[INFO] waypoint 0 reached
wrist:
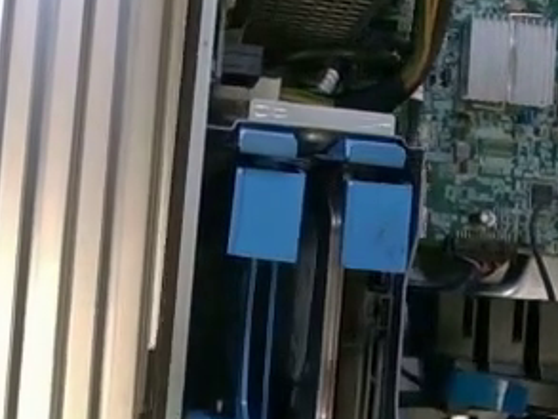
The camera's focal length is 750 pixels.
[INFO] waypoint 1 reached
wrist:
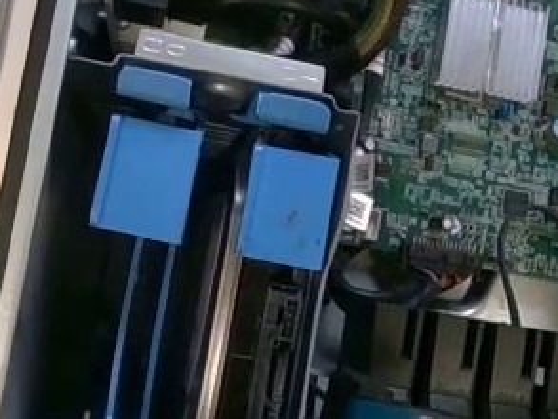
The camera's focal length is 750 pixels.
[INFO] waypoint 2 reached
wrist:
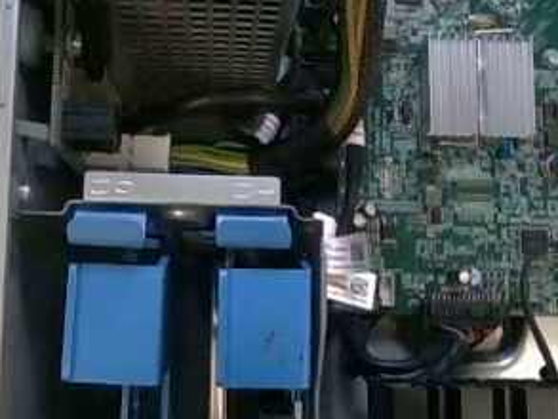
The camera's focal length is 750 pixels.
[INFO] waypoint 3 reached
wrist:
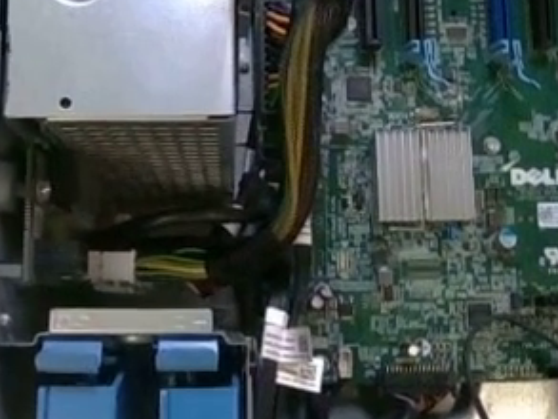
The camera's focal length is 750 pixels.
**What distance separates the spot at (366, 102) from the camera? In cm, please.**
35.4 cm

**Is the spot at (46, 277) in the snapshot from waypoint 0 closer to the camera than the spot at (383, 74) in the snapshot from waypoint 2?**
no

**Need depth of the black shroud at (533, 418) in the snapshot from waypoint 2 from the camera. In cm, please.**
23.1 cm

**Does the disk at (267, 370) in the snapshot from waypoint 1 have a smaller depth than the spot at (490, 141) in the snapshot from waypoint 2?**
yes

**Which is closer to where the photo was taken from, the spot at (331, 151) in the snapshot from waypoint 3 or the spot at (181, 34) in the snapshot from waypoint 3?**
the spot at (181, 34) in the snapshot from waypoint 3

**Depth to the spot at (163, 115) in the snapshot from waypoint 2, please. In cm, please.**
22.9 cm

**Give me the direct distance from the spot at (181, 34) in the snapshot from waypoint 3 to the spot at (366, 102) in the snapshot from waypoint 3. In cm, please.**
16.6 cm

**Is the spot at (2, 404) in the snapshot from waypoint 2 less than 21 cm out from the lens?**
yes

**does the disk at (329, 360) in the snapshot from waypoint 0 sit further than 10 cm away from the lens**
yes

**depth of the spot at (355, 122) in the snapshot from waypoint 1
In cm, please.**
17.8 cm

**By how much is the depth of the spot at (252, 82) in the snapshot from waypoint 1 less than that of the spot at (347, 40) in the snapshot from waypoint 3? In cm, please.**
18.5 cm

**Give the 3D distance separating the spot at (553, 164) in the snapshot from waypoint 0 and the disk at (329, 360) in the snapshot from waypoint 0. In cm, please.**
20.5 cm

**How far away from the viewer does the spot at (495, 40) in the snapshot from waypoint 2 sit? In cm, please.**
31.2 cm

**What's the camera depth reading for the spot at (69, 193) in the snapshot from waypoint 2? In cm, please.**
18.5 cm

